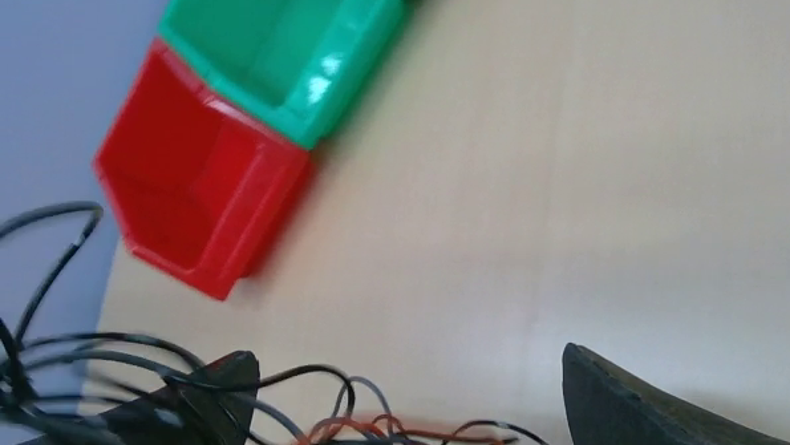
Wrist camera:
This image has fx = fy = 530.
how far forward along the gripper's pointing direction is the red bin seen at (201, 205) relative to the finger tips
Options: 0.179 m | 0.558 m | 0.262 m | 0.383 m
0.262 m
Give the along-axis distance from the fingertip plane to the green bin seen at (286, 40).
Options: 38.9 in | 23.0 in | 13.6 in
13.6 in
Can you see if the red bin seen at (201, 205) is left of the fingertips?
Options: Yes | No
Yes
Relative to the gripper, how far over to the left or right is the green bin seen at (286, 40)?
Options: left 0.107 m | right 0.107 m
left 0.107 m
